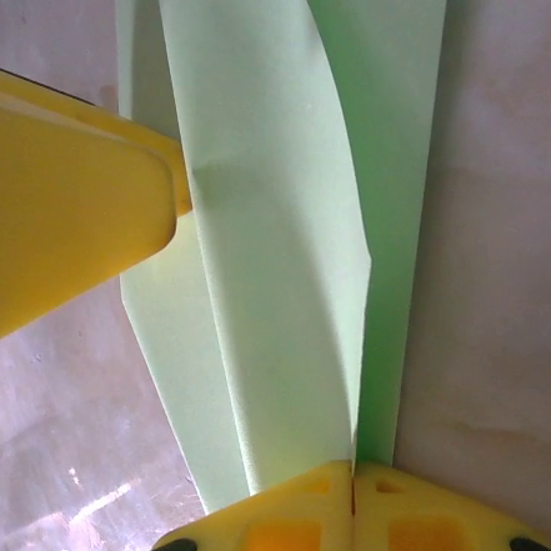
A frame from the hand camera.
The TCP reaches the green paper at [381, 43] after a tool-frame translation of 0.5cm right, 7.5cm up and 1.6cm forward.
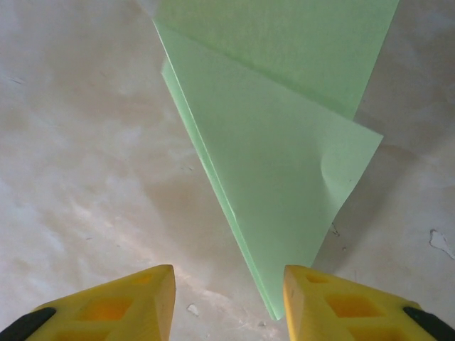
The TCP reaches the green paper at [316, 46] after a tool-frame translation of 4.3cm right, 6.9cm up and 8.1cm forward.
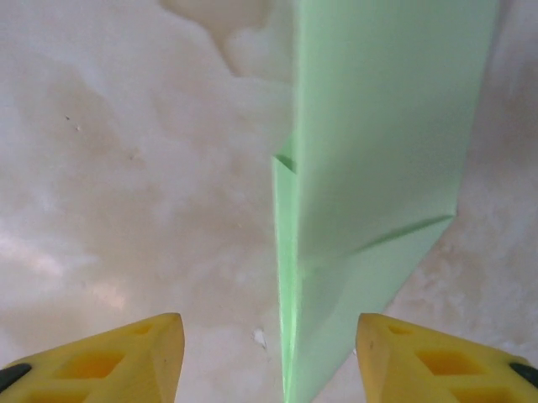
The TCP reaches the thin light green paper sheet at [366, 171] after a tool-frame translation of 4.0cm right, 2.5cm up and 6.0cm forward.
